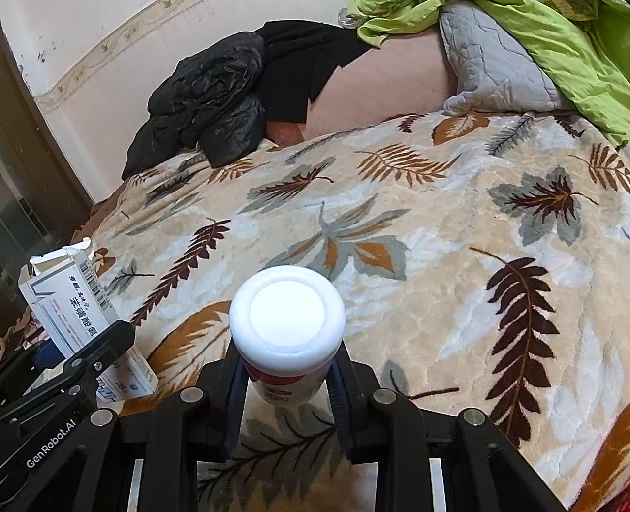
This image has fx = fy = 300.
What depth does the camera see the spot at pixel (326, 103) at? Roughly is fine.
63 cm, roughly.
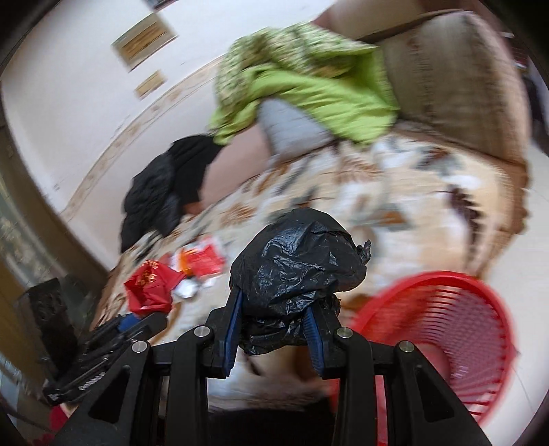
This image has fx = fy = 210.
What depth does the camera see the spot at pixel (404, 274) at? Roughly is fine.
23 cm, roughly.
